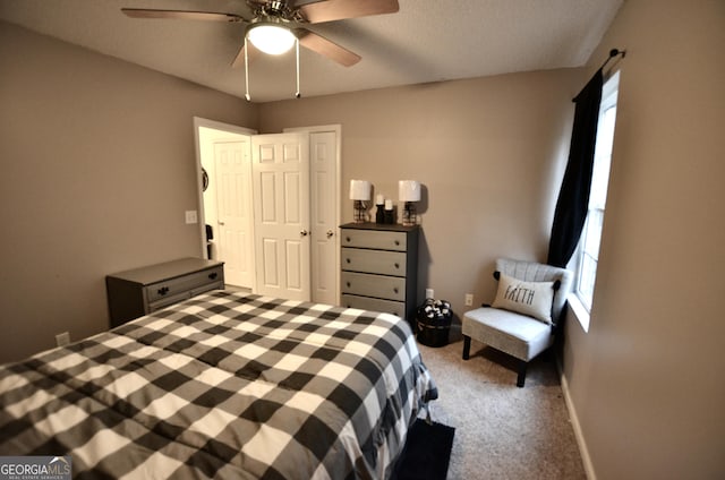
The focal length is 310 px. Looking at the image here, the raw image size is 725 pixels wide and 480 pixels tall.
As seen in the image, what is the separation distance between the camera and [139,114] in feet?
8.66

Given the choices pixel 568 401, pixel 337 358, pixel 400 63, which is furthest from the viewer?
pixel 400 63

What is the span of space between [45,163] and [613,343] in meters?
3.58

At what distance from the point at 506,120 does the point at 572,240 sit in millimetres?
1258

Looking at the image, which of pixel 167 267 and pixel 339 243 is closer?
pixel 167 267

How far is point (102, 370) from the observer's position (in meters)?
1.22

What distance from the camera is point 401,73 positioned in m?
2.81

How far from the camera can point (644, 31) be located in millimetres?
1374

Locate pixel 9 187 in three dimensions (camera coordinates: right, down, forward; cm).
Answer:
(-227, -34, 197)

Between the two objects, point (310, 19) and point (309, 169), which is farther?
point (309, 169)

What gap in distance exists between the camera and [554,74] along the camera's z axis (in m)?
2.67

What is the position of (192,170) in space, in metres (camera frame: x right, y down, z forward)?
(-1.73, -0.71, 3.12)

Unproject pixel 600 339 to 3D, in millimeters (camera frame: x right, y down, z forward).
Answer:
(1250, 519, 1611)

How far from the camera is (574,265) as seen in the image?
8.39ft

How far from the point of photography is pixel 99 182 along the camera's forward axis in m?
2.42

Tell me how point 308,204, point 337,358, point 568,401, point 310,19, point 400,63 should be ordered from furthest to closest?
point 308,204 → point 400,63 → point 568,401 → point 310,19 → point 337,358

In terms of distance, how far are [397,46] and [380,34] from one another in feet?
0.82

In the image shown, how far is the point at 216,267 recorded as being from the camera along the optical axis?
2.92 m

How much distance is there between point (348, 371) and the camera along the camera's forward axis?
48.6 inches

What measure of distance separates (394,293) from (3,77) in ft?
10.4

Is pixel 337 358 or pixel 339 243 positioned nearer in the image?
pixel 337 358

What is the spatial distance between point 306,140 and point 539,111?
2.34 meters

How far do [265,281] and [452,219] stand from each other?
2.38 m
